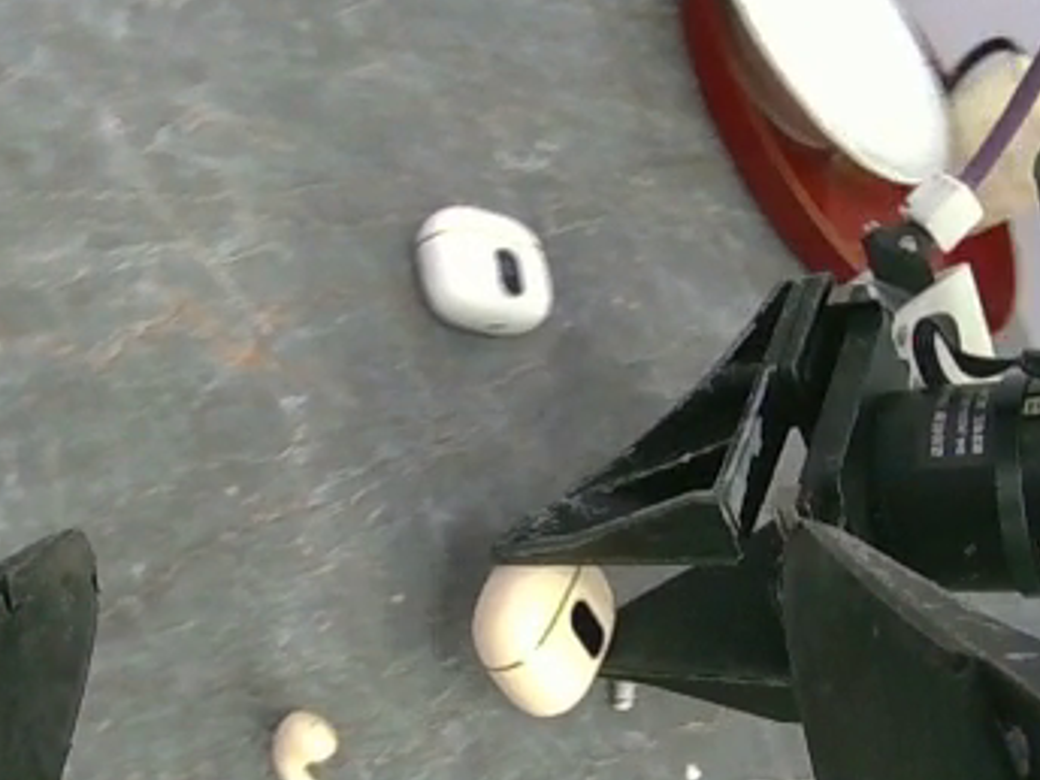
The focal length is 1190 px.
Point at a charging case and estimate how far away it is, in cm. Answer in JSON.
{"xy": [533, 639], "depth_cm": 33.3}
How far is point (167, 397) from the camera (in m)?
0.340
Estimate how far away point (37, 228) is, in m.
0.333
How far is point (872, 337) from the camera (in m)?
0.328
